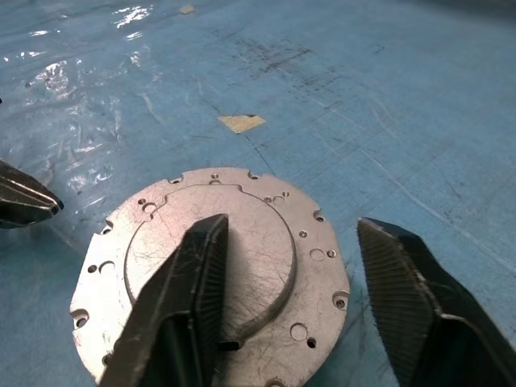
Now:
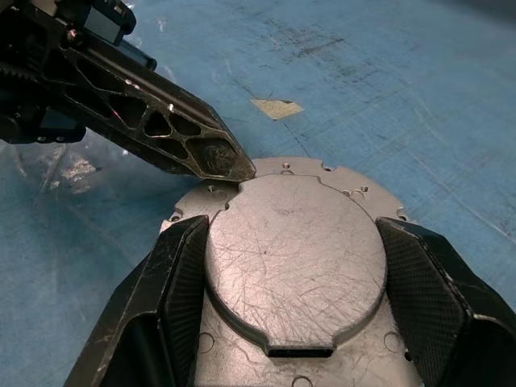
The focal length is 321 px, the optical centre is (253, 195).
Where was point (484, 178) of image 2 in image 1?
[433, 170]
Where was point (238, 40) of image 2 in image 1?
[211, 62]
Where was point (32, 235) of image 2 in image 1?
[21, 254]
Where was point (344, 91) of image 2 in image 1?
[306, 100]
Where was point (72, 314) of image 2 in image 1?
[50, 319]
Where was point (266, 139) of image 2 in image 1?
[229, 152]
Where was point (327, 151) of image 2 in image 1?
[284, 158]
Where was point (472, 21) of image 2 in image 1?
[439, 18]
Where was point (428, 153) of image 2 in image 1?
[381, 151]
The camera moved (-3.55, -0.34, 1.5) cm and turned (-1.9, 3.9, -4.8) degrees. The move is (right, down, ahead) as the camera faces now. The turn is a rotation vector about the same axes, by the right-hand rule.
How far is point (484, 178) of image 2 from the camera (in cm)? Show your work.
In image 1: (433, 170)
Lens distortion: small
With the camera's turn undone = (433, 170) rotated by (1.9, -3.9, 4.8) degrees = (408, 174)
Parallax in x = 408 − 484 = -76 px
Pixels from centre = 408 − 253 = 155 px
Depth = (focal length × move right − pixels from centre × move ahead) ÷ parallax = (321 × (-3.55) − 155 × 1.5) ÷ (-76) = (-1139.55 − 232.5) ÷ (-76) = -1372.05 ÷ (-76) = 18.1 cm
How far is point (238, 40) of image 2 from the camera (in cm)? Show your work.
In image 1: (211, 62)
Lens distortion: small
With the camera's turn undone = (211, 62) rotated by (1.9, -3.9, 4.8) degrees = (200, 44)
Parallax in x = 200 − 238 = -38 px
Pixels from centre = 200 − 253 = -53 px
Depth = (focal length × move right − pixels from centre × move ahead) ÷ parallax = (321 × (-3.55) − (-53) × 1.5) ÷ (-38) = (-1139.55 − (-79.5)) ÷ (-38) = -1060.05 ÷ (-38) = 27.9 cm
